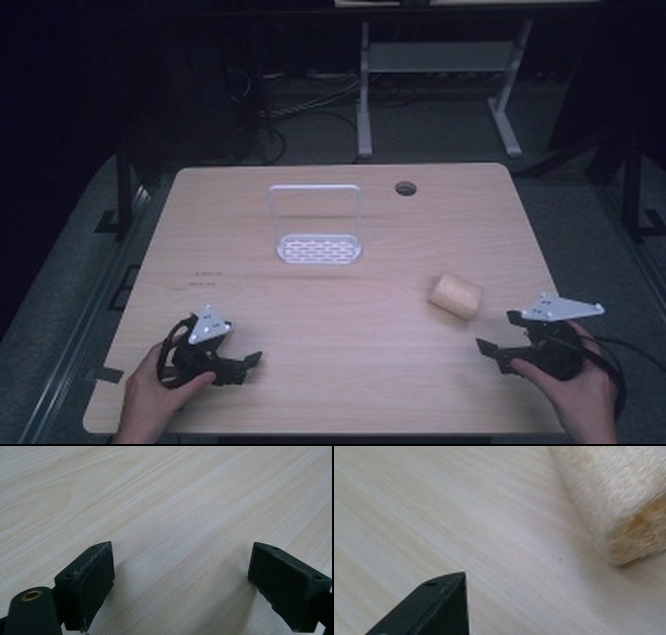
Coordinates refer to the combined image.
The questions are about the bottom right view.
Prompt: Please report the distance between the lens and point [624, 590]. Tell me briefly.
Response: Looks like 15.8 cm.

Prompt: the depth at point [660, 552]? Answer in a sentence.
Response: It's roughly 16.5 cm from the lens.

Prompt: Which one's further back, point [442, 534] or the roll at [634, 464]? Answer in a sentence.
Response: The more distant is point [442, 534].

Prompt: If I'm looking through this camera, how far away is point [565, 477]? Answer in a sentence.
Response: It's roughly 16.0 cm from the lens.

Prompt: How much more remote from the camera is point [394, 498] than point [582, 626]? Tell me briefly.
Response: 6.5 cm.

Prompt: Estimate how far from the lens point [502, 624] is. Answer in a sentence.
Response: It's 16.0 cm away.

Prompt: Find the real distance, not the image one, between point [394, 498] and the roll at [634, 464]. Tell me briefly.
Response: Approximately 14.1 cm.

